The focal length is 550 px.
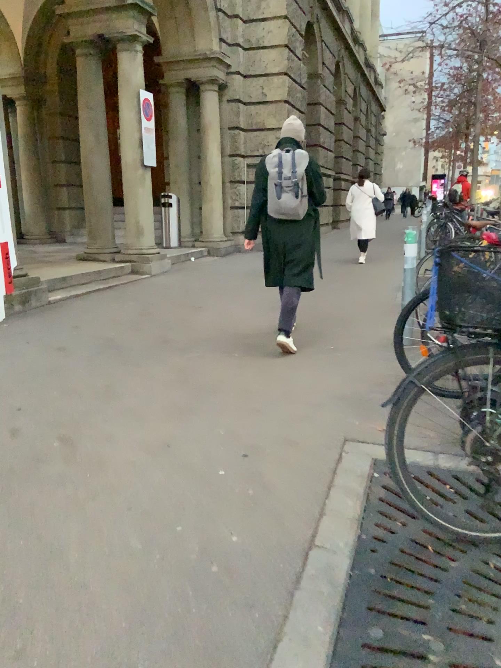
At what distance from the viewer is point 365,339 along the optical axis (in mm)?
4520

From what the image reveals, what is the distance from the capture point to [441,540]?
6.56 ft

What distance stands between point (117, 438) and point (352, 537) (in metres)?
1.30

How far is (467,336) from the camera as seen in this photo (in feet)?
6.02

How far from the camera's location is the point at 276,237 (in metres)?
4.31

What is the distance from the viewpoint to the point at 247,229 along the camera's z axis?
14.9 feet

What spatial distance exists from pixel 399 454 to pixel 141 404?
5.46ft

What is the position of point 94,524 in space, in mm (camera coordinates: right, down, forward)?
(-578, 735, 2059)

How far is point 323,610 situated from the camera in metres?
1.66

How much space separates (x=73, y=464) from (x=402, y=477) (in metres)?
1.43

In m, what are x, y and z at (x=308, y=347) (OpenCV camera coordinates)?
(0.46, 0.16, 4.35)

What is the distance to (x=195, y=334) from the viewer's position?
4.68 m

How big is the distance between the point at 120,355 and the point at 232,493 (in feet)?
6.95

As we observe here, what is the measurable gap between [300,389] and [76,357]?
66.9 inches

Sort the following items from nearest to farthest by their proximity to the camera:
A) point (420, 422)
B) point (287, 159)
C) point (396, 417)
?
point (396, 417)
point (420, 422)
point (287, 159)

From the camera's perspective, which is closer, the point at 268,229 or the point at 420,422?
the point at 420,422

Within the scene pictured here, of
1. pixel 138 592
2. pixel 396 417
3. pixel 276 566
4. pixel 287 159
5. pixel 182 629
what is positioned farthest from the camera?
pixel 287 159

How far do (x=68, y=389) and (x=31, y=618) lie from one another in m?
1.94

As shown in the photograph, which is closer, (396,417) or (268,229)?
(396,417)

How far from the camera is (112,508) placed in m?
2.16

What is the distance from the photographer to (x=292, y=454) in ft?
8.61

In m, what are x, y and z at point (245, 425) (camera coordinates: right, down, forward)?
(-0.02, 0.52, 2.94)
